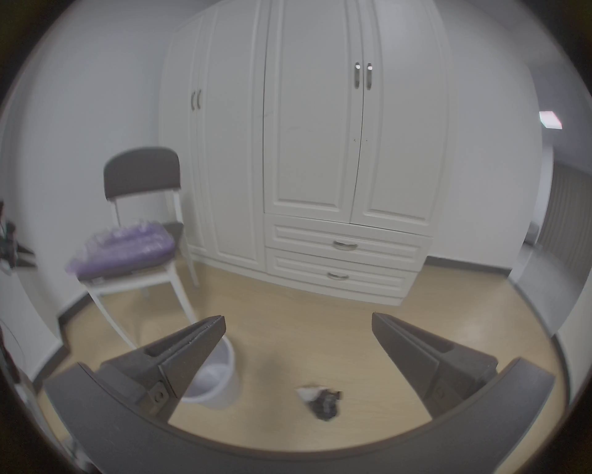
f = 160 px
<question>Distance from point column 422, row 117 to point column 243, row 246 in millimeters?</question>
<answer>1031 mm</answer>
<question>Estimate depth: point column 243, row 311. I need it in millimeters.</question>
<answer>748 mm</answer>
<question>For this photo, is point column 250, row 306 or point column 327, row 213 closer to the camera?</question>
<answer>point column 327, row 213</answer>
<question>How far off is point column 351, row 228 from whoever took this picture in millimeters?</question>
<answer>667 mm</answer>
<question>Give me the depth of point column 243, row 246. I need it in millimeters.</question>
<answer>882 mm</answer>
